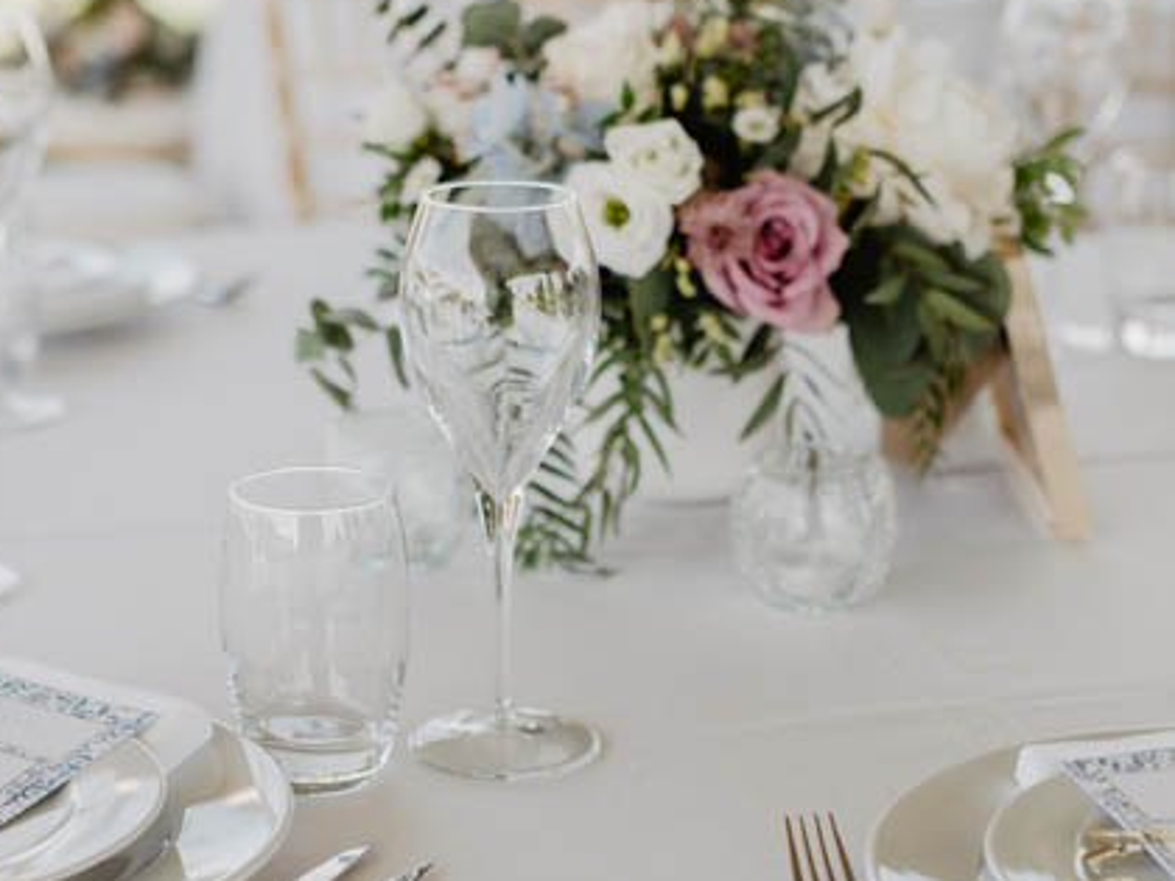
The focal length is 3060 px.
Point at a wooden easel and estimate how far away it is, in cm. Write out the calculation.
Location: (1036, 412)
Opposite edges: (1002, 247), (1058, 538)
Size in the image = √((1058 − 1002)² + (538 − 247)²) = 296 px
True size ≈ 14.3 cm
Distance from the camera = focal length × true size / size in the image = 3060 × 14.3 / 296 = 147.8 cm
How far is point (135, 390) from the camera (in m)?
1.692
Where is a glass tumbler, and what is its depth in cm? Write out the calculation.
Location: (317, 619)
Opposite edges: (306, 468), (325, 790)
Size in the image = √((325 − 306)² + (790 − 468)²) = 323 px
True size ≈ 12.4 cm
Distance from the camera = focal length × true size / size in the image = 3060 × 12.4 / 323 = 117.5 cm
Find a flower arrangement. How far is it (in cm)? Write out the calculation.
Location: (723, 202)
Opposite edges: (381, 180), (1070, 230)
Size in the image = √((1070 − 381)² + (230 − 180)²) = 691 px
True size ≈ 31.2 cm
Distance from the camera = focal length × true size / size in the image = 3060 × 31.2 / 691 = 138.2 cm
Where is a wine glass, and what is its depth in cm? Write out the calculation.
Location: (502, 412)
Opposite edges: (496, 183), (507, 776)
Size in the image = √((507 − 496)² + (776 − 183)²) = 593 px
True size ≈ 22.5 cm
Distance from the camera = focal length × true size / size in the image = 3060 × 22.5 / 593 = 116.1 cm
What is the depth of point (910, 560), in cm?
141.9
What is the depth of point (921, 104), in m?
1.374
